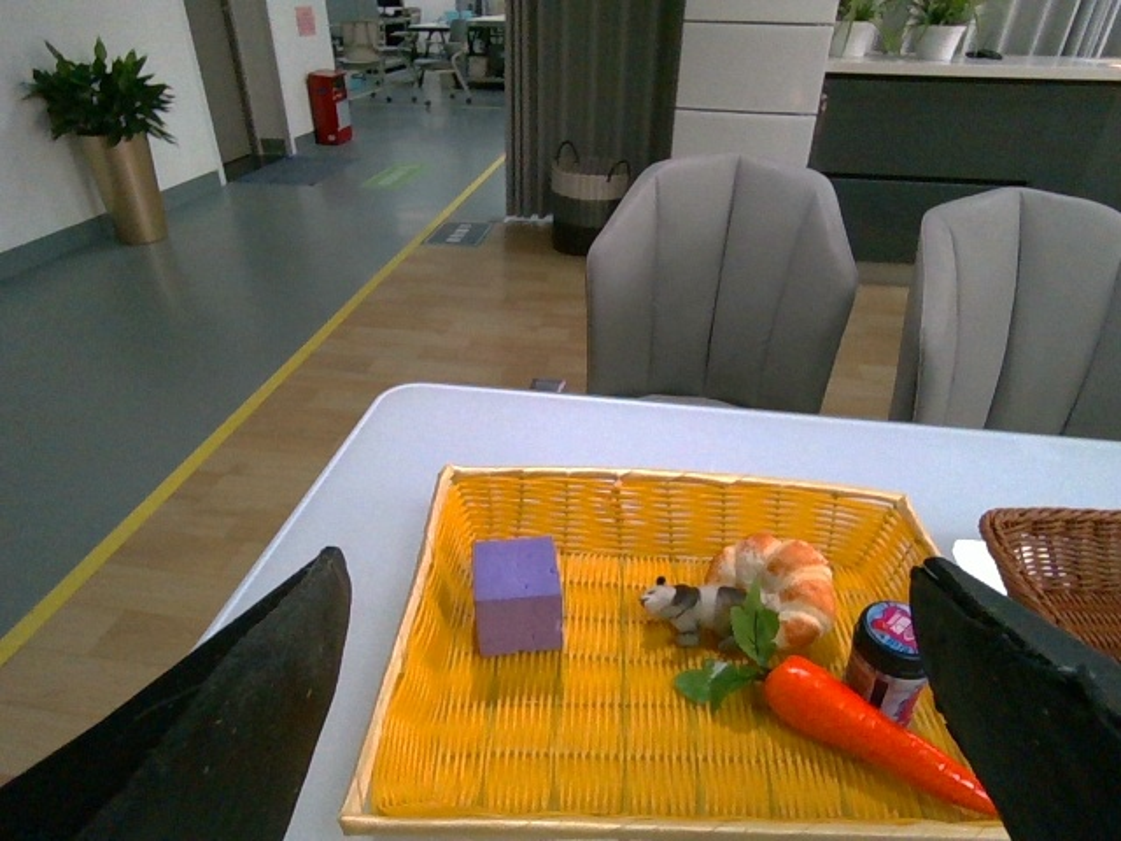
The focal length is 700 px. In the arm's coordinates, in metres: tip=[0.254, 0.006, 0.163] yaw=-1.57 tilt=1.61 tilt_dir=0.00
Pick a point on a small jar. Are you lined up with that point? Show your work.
Small jar: at (885, 673)
Spot straight below the gripper: below the image
Offset right in the image ≈ 0.194 m
Offset up in the image ≈ 0.216 m
Image right, in the arm's axes = (cos(yaw), sin(yaw)) = (cos(-1.57), sin(-1.57)) = (0.001, -1.000)
Image up, in the arm's axes = (-sin(yaw), cos(yaw)) = (1.000, 0.001)
Move = offset right * image right + offset up * image up = 0.194 * (0.001, -1.000) + 0.216 * (1.000, 0.001) = (0.216, -0.194) m
New position = tip + move = (0.254, 0.006) + (0.216, -0.194) = (0.470, -0.188) m
Length of the move = sqrt(0.216^2 + (-0.194)^2) = 0.290 m
Lined up (within 0.02 m)? 0.290 >= 0.02, so no
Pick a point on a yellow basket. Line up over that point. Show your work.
Yellow basket: at (578, 743)
Spot straight below the gripper: below the image
Offset right in the image ≈ 0.014 m
Offset up in the image ≈ 0.215 m
Image right, in the arm's axes = (cos(yaw), sin(yaw)) = (cos(-1.57), sin(-1.57)) = (0.001, -1.000)
Image up, in the arm's axes = (-sin(yaw), cos(yaw)) = (1.000, 0.001)
Move = offset right * image right + offset up * image up = 0.014 * (0.001, -1.000) + 0.215 * (1.000, 0.001) = (0.215, -0.014) m
New position = tip + move = (0.254, 0.006) + (0.215, -0.014) = (0.469, -0.008) m
Length of the move = sqrt(0.215^2 + (-0.014)^2) = 0.215 m
Lined up to begin with (within 0.02 m)? 0.215 >= 0.02, so no
